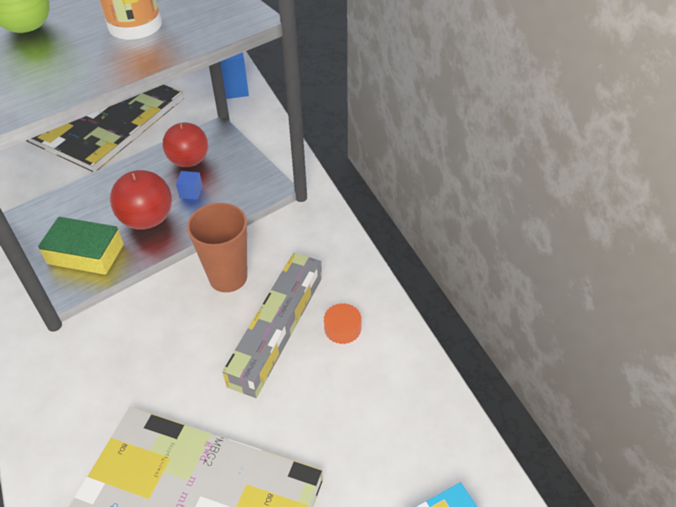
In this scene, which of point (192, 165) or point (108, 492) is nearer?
point (108, 492)

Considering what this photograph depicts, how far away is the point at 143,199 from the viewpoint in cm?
93.5

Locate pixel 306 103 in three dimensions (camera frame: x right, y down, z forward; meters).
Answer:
(-0.100, -0.478, 2.216)

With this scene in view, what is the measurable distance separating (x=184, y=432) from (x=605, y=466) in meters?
0.852

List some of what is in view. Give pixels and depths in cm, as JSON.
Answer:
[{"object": "sponge", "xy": [81, 245], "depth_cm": 92.0}, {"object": "box", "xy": [272, 326], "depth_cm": 84.9}]

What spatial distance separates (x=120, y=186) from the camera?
37.09 inches

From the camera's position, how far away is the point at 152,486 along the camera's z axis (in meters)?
0.731

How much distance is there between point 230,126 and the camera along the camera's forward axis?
1.138m

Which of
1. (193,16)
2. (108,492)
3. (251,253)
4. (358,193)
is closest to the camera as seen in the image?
(108,492)

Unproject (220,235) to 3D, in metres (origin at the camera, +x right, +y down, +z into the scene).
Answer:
(-0.157, -0.024, 0.927)

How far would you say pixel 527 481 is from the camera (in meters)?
0.757

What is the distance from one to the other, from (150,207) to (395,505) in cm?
49.7

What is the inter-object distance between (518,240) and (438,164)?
0.293 m

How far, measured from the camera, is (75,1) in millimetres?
866

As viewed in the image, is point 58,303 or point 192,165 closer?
point 58,303

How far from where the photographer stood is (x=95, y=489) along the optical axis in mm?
730

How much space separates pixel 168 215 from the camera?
3.300ft

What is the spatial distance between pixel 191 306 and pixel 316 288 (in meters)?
0.166
